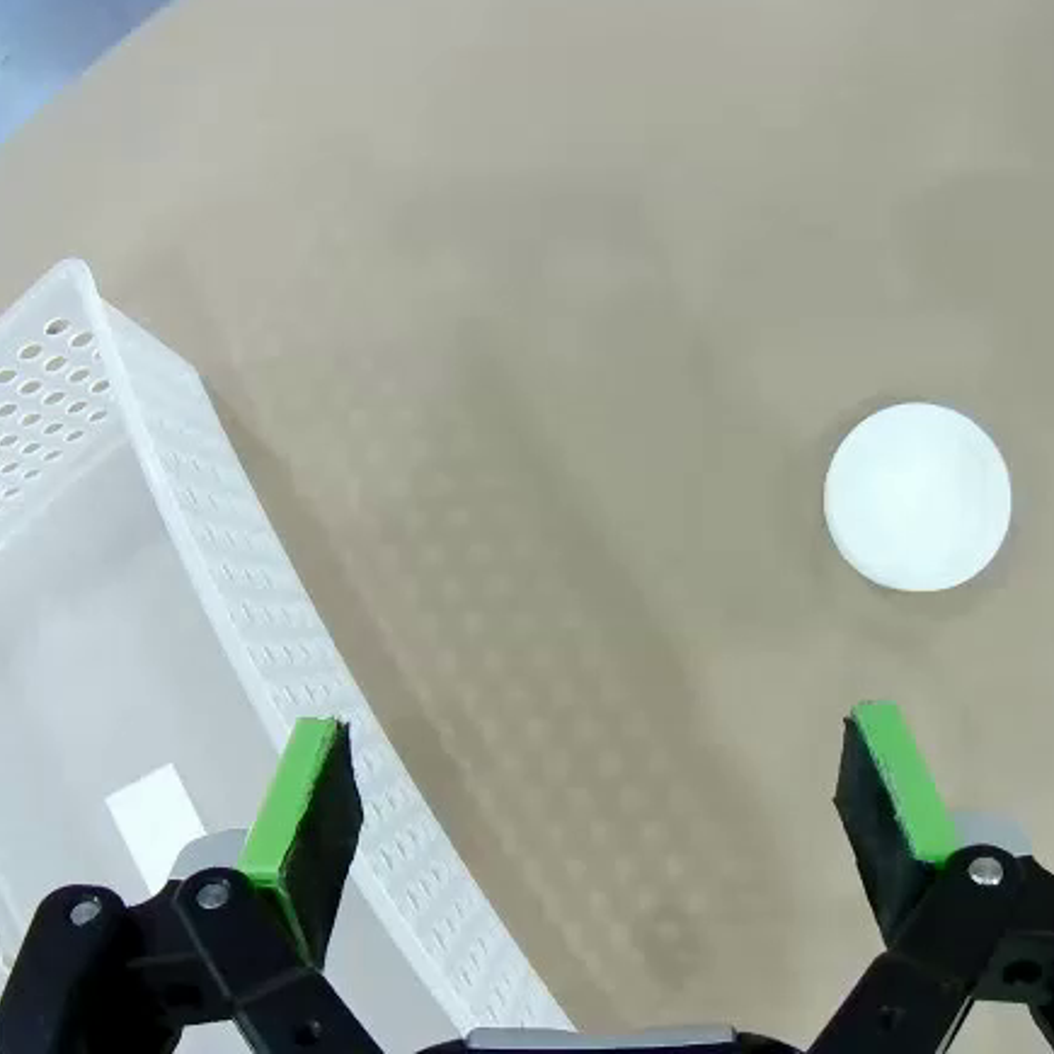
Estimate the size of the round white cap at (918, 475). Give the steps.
Physical span ~ 5.4 cm
Endpoints: (918, 403), (918, 592)
Span in pixels = 592 - 403 = 189 px
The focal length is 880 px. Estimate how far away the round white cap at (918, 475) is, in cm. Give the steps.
Distance from the camera = focal length * physical span / span in pixels = 880 * 5.4 / 189 = 25.1 cm
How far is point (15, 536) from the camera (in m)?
0.273
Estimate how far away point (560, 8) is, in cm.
28.1
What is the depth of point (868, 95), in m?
0.266
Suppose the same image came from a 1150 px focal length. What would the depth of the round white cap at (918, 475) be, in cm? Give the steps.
Distance from the camera = focal length * physical span / span in pixels = 1150 * 5.4 / 189 = 32.9 cm
